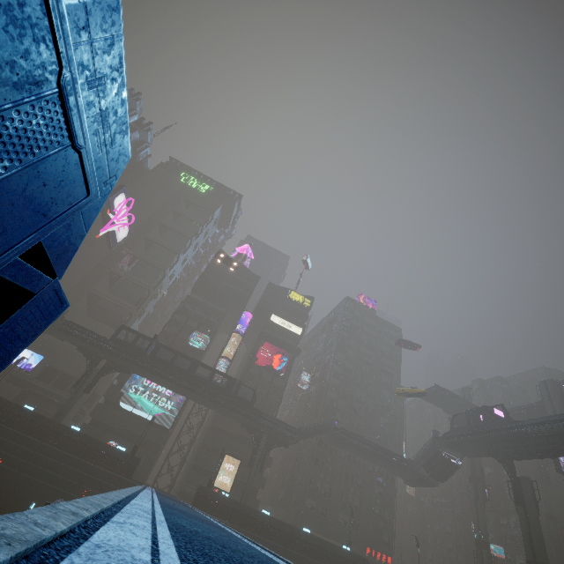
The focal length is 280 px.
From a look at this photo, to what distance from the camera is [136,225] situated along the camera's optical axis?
6844 centimetres

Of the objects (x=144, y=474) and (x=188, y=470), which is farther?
(x=188, y=470)

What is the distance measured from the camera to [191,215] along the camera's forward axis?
7650 centimetres

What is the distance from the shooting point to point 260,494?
5828 cm

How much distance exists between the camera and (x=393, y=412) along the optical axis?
61.0 meters

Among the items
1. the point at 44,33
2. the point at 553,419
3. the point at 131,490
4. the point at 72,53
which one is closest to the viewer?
the point at 44,33

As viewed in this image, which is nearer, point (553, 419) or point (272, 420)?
point (553, 419)

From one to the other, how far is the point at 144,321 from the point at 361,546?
69549 mm

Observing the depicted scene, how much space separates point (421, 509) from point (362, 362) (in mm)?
51751

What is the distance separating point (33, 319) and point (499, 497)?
9295 centimetres

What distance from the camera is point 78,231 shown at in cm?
191

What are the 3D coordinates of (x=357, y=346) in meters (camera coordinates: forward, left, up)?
(66.69, -17.82, -15.32)

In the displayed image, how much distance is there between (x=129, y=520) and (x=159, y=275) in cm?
6621

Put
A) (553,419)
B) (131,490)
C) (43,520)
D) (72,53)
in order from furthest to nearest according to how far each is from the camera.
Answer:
1. (553,419)
2. (131,490)
3. (43,520)
4. (72,53)

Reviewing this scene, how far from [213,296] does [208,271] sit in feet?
19.9

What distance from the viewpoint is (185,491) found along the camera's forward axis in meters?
41.0

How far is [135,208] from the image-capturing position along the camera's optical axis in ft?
233

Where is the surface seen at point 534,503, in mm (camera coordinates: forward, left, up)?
(33062, -29601, -25985)

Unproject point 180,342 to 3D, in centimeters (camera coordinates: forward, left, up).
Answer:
(5341, 1928, -1143)

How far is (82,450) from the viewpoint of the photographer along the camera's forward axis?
31828 millimetres

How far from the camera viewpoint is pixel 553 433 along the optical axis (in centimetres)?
2980

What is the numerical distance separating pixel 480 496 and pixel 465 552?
27.0 m

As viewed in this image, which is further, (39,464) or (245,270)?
(245,270)
